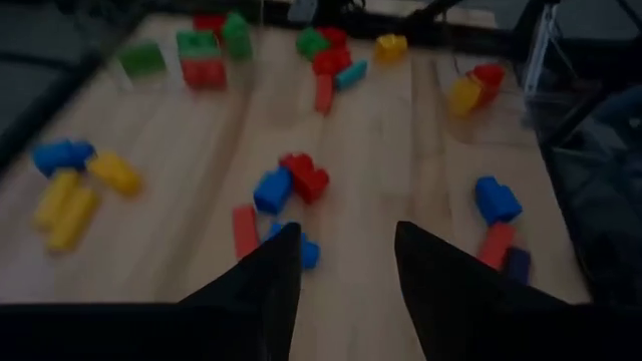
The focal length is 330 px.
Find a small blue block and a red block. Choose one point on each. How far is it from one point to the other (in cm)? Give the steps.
Small blue block: pixel (353, 74), depth ≈ 54.2 cm
Red block: pixel (311, 176), depth ≈ 39.8 cm
Gap across the image ≈ 18.6 cm
Depth gap = 54.2 - 39.8 = 14.4 cm
Distance = sqrt(gap across the image^2 + depth gap^2) = sqrt(18.6^2 + 14.4^2) = 23.5 cm
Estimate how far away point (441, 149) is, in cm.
48.0
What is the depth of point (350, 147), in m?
0.471
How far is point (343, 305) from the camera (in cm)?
34.3
